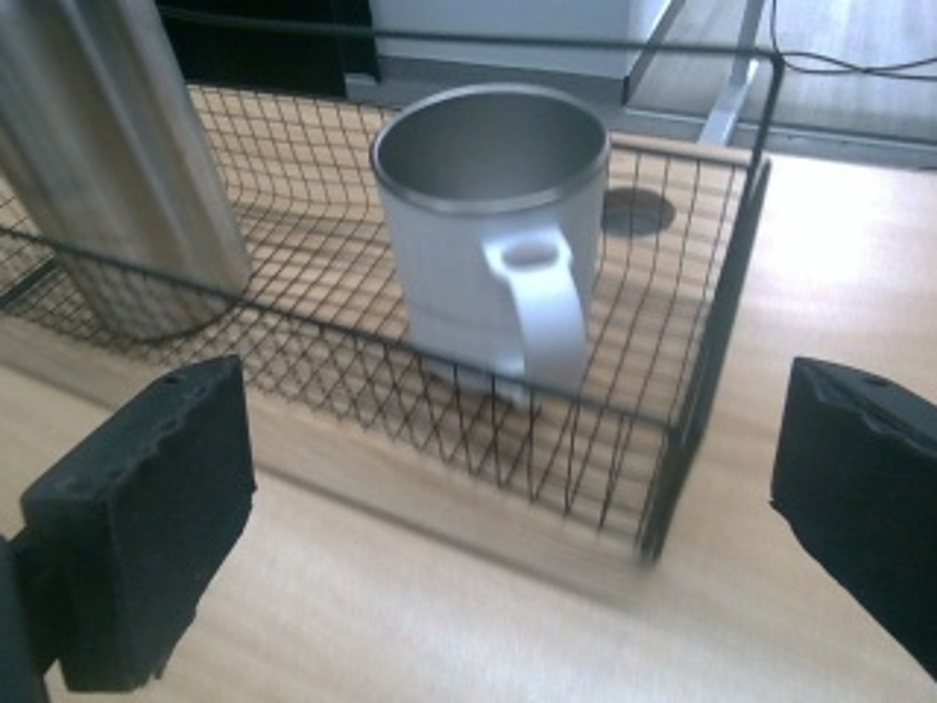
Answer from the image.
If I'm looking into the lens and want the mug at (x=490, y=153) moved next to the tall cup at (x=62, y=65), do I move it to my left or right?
Right
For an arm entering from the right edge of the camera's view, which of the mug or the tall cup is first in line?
The mug
